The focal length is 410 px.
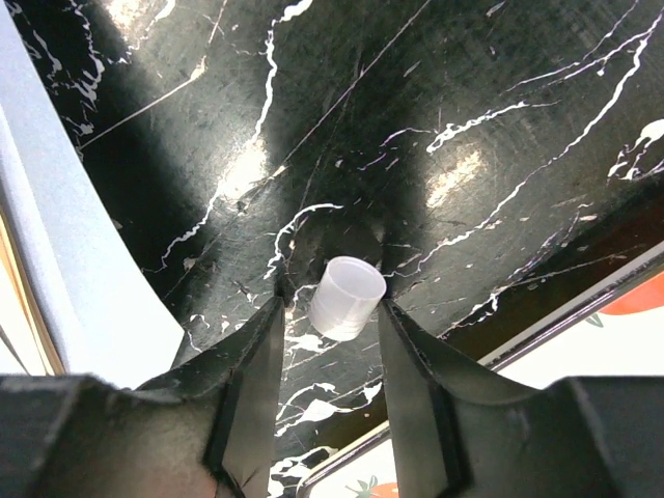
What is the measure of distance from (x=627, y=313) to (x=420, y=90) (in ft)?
0.36

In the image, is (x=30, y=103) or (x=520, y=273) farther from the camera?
(x=520, y=273)

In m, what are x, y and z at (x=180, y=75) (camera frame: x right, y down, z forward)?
(-0.040, -0.046, 0.105)

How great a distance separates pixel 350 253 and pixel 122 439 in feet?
0.33

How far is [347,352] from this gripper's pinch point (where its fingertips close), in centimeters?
2.8

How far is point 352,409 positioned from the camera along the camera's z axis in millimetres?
191

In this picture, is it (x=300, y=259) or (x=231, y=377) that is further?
(x=300, y=259)

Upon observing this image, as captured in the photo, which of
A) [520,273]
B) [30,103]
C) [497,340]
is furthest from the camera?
[497,340]

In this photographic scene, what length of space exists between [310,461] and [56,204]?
17.8cm

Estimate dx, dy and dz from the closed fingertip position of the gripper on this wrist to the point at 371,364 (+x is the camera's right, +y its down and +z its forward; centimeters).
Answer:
(1.7, 2.7, 2.2)

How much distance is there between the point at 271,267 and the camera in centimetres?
14.2

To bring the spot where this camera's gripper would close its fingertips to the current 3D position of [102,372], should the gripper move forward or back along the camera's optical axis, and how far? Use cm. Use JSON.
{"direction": "forward", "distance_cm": 2.4}

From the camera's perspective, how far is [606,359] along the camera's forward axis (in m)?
0.16

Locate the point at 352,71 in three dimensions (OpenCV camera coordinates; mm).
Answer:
(4, -46, 103)

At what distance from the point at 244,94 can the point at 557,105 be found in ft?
0.27

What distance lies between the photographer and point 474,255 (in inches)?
5.33

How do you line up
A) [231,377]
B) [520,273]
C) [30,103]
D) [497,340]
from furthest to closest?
1. [497,340]
2. [520,273]
3. [30,103]
4. [231,377]

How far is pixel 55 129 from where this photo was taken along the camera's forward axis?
11.0 cm

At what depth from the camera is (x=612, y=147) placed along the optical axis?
0.11 meters

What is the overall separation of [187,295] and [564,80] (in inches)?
5.40

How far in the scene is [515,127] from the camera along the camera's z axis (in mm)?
110

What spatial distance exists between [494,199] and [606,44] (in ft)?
0.15

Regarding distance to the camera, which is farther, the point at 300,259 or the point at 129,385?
the point at 129,385

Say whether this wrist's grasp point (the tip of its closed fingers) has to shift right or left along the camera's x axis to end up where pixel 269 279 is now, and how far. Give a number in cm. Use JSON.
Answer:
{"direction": "left", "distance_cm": 2.2}

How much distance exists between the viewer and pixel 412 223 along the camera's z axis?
12.9cm

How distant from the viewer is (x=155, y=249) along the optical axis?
0.455 ft

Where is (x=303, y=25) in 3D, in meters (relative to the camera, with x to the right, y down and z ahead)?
(-0.008, -0.055, 0.097)
